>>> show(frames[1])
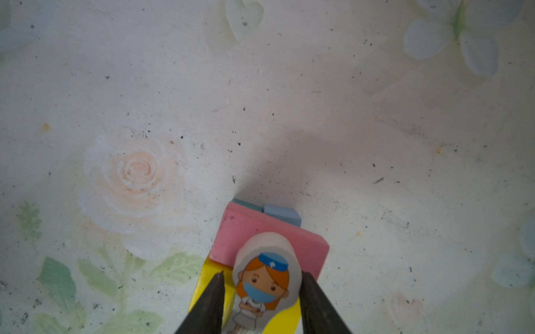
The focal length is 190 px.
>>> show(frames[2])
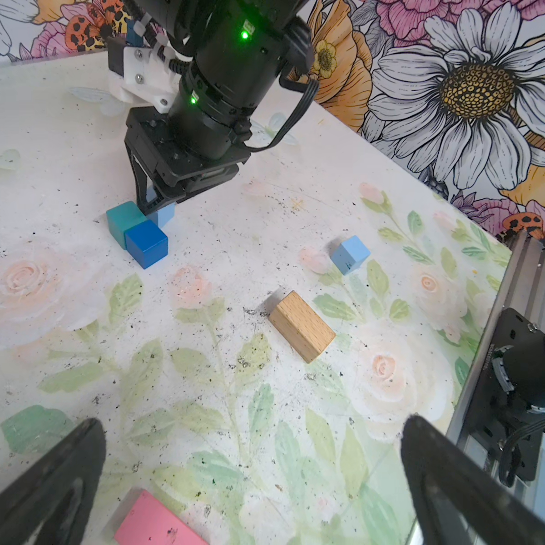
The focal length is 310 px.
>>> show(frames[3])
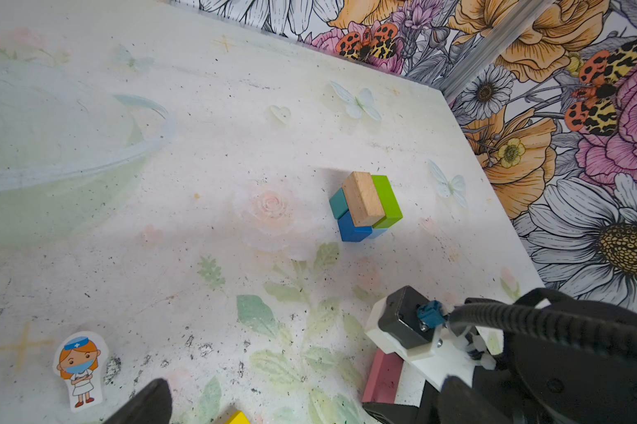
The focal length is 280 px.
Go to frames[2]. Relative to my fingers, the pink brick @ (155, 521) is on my left.
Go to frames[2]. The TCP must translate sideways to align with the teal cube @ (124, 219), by 12.9cm to the left.
